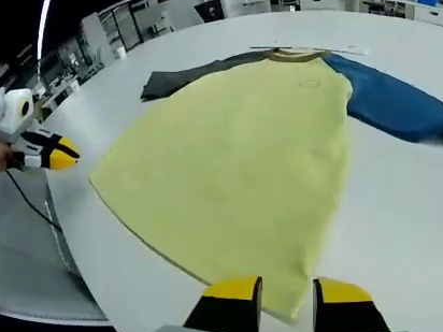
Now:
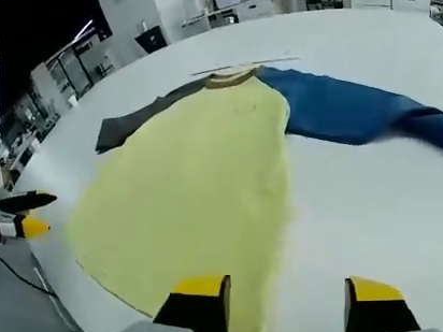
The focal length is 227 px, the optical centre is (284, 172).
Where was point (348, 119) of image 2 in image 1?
[407, 118]
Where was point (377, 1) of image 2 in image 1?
[440, 21]
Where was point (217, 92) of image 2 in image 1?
[280, 65]
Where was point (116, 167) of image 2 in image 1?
[161, 115]
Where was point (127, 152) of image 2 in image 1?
[175, 103]
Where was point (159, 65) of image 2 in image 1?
[217, 33]
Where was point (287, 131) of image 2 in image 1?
[347, 112]
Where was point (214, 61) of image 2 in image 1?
[274, 40]
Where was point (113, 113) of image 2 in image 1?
[163, 68]
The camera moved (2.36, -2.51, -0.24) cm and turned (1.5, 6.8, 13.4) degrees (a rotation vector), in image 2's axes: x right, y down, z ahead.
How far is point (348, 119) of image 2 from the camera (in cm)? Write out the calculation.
In image 1: (407, 118)
Lens distortion: too large to triangulate
Depth by eye: about 26.6 cm
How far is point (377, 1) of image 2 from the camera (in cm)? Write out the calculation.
In image 1: (440, 21)
Lens distortion: too large to triangulate
Depth by eye: about 149.7 cm
